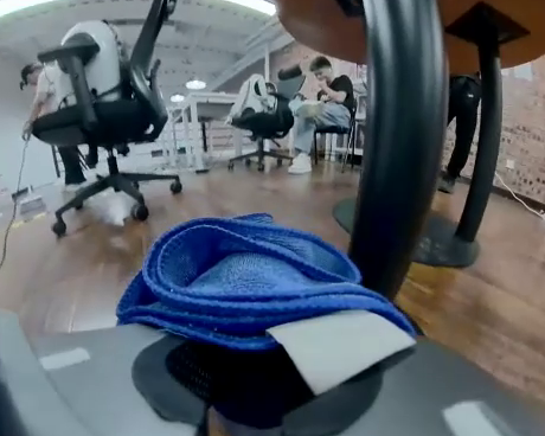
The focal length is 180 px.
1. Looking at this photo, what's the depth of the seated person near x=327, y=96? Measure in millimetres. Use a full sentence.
The depth of the seated person near x=327, y=96 is 1419 millimetres.
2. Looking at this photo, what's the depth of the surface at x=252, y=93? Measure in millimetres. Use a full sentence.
The depth of the surface at x=252, y=93 is 1313 millimetres.
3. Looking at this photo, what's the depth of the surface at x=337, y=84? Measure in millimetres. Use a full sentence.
The depth of the surface at x=337, y=84 is 1305 millimetres.
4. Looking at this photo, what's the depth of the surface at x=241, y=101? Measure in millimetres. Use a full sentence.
The depth of the surface at x=241, y=101 is 1373 millimetres.
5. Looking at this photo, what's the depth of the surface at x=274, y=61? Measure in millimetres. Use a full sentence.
The depth of the surface at x=274, y=61 is 3108 millimetres.
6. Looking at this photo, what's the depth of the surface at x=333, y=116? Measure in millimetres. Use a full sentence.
The depth of the surface at x=333, y=116 is 1284 millimetres.
